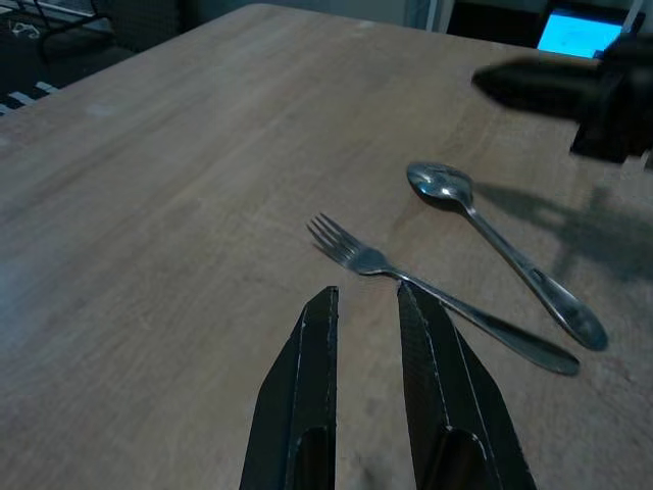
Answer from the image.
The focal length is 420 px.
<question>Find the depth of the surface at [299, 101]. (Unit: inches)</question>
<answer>That's 16.9 in.</answer>
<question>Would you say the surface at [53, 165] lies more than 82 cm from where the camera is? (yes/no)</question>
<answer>no</answer>
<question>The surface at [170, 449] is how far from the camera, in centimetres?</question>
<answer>The camera is 19.3 cm from the surface at [170, 449].</answer>
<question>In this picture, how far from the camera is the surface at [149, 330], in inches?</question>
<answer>The surface at [149, 330] sits about 9.4 in away.</answer>
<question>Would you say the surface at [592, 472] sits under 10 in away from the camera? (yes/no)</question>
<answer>yes</answer>
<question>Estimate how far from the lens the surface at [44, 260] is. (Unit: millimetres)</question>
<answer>Around 278 mm.</answer>
